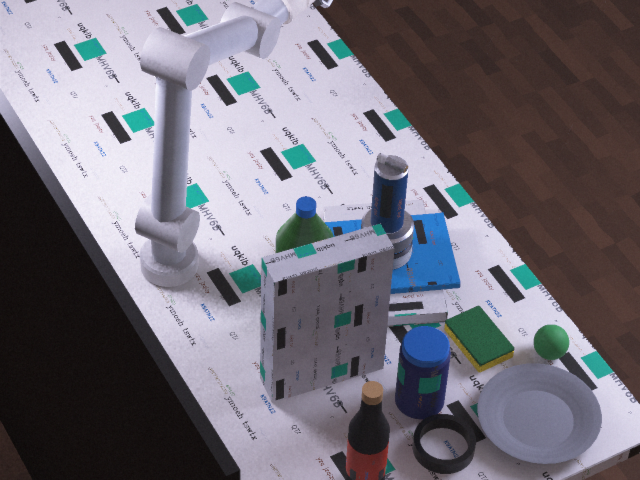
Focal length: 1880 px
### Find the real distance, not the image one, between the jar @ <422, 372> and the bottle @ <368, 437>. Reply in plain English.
Roughly 17 cm.

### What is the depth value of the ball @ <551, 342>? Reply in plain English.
The depth is 294 cm.

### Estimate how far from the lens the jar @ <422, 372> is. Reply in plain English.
Its depth is about 280 cm.

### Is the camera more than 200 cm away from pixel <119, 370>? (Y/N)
Y

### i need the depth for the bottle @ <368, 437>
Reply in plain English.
I'd estimate 268 cm.

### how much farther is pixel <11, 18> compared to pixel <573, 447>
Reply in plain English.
It's 63 cm farther away.

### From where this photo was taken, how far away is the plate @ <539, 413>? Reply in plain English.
It's 290 cm away.

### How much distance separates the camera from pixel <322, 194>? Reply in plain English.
321 cm from the camera.

